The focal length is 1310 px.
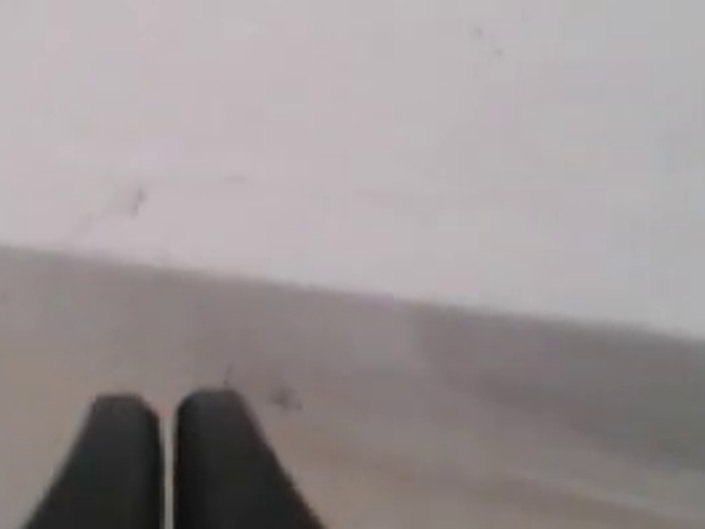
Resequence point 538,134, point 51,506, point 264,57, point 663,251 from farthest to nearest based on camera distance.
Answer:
point 264,57, point 538,134, point 663,251, point 51,506

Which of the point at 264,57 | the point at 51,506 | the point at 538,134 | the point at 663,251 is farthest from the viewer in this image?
the point at 264,57

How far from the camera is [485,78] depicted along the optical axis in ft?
0.623

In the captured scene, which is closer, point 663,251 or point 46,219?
point 663,251

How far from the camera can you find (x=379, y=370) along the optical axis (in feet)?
0.510

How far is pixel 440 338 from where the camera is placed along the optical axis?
14.7 centimetres

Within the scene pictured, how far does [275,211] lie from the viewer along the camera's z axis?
0.166m

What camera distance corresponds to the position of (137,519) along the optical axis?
0.092m

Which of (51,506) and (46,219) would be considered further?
(46,219)

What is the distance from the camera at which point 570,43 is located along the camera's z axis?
0.192m

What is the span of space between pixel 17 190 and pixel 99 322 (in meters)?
0.029

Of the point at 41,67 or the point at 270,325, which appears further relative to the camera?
the point at 41,67

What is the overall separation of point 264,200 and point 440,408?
0.116 feet

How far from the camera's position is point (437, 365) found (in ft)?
0.491

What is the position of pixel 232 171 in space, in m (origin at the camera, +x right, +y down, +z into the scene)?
(-0.017, -0.013, 0.185)

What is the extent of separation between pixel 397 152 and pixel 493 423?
0.045m

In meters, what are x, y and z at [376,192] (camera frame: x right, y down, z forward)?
(0.003, -0.009, 0.163)

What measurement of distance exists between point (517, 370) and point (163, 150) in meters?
0.075

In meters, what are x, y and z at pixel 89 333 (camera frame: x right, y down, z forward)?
(-0.036, 0.010, 0.181)

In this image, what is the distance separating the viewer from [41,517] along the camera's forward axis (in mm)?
92

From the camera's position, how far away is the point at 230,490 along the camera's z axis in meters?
0.097

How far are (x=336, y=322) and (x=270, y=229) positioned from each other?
0.017 m

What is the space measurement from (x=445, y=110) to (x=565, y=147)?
0.023 m
